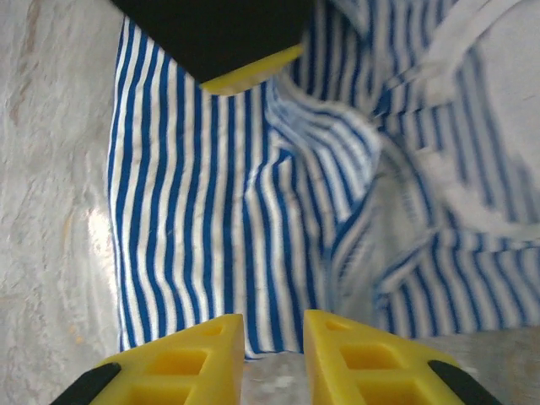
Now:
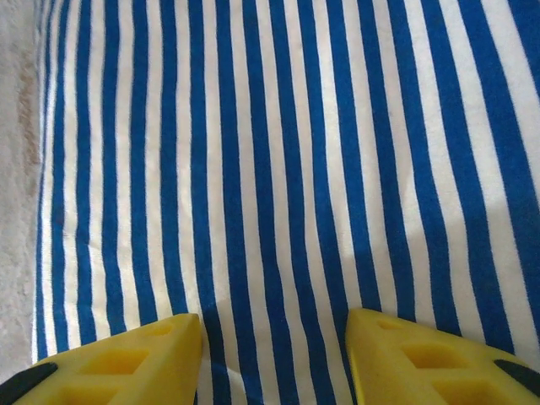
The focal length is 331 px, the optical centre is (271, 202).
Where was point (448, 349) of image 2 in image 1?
on the gripper
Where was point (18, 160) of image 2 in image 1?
[18, 45]
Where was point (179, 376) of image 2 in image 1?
on the gripper
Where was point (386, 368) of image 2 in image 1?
on the gripper
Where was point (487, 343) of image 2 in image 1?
on the gripper
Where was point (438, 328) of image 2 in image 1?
on the gripper
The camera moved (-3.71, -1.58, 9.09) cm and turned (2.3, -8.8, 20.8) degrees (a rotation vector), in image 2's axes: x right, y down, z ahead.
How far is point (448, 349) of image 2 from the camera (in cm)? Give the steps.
Same point in image 1: it moves with the camera, so can't triangulate
Depth by eye ≈ 6.9 cm
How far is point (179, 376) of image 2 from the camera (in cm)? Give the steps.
Same point in image 1: it moves with the camera, so can't triangulate
Depth by eye ≈ 7.5 cm
